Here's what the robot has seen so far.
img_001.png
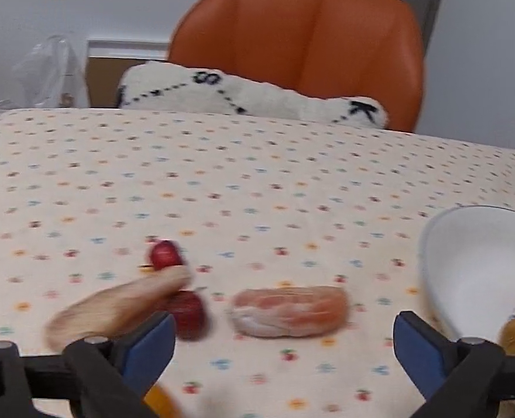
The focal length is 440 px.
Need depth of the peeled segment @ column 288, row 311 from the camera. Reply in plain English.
Close to 22.6 cm.
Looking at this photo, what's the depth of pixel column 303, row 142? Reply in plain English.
45.7 cm.
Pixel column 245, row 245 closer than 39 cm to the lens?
Yes.
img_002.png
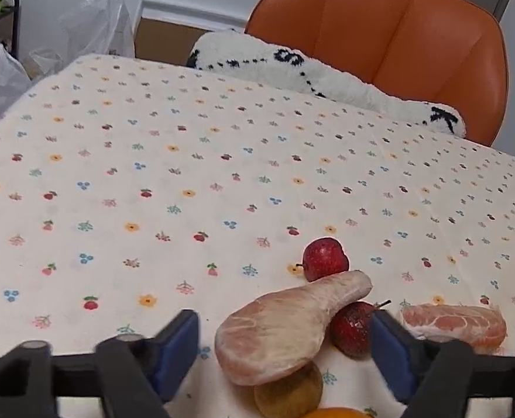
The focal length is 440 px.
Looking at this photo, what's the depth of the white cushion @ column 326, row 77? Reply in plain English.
Around 68.2 cm.
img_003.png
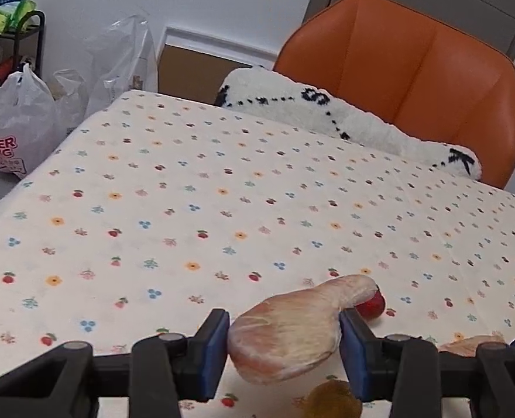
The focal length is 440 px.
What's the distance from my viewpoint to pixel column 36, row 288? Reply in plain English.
It's 20.2 cm away.
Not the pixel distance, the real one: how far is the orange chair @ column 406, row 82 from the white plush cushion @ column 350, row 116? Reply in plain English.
Close to 16.6 cm.
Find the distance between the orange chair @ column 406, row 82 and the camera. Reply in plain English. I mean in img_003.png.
The orange chair @ column 406, row 82 sits about 77.8 cm away.
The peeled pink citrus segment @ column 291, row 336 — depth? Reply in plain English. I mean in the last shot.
It's about 14.2 cm away.
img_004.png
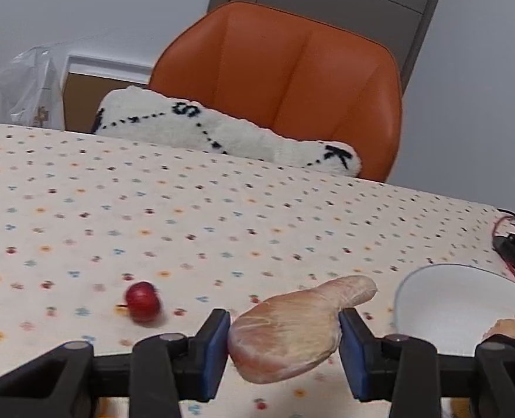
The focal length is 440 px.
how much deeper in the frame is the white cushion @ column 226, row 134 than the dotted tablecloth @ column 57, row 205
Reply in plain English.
The white cushion @ column 226, row 134 is farther by 40.2 cm.
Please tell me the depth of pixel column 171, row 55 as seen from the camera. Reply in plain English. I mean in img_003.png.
Depth: 152.0 cm.
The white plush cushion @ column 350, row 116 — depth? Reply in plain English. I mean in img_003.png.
Its depth is about 71.7 cm.
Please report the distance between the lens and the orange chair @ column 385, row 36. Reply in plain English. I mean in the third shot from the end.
Around 73.4 cm.
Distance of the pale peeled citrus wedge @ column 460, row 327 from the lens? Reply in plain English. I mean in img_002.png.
Estimated at 19.0 cm.
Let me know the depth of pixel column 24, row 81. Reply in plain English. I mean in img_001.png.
Close to 131.4 cm.
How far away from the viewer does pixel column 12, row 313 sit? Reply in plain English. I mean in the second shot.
Its depth is about 16.1 cm.
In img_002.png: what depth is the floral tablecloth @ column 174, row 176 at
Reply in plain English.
Looks like 26.9 cm.
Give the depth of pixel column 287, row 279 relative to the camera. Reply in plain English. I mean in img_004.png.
About 32.7 cm from the camera.
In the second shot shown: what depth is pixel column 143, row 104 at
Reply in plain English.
Close to 33.5 cm.
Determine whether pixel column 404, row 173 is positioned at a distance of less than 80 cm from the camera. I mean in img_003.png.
Yes.
